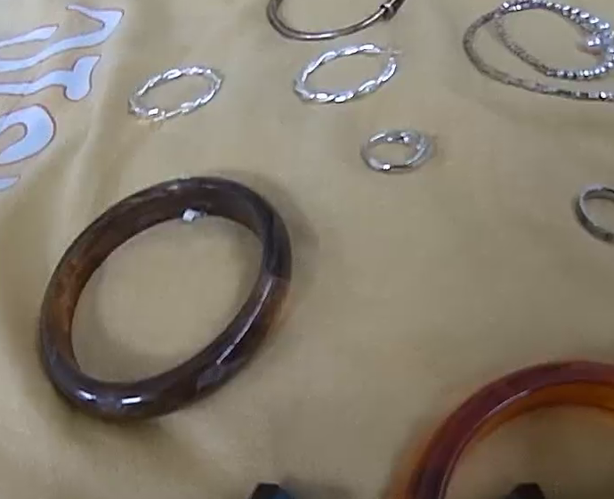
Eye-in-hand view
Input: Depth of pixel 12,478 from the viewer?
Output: Looks like 114 millimetres.
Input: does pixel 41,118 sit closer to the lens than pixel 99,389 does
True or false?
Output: false
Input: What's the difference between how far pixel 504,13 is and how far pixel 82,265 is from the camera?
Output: I'd say 60 millimetres.
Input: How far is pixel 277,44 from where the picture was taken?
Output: Close to 227 millimetres.
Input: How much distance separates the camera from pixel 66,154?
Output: That's 200 millimetres.
